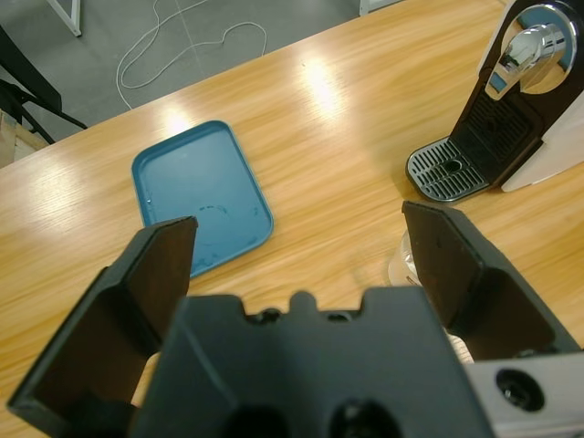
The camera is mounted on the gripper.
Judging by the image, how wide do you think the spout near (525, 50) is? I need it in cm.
3.5cm
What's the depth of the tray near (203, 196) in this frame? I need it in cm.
40.1cm
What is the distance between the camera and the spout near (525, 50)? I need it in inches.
7.8in
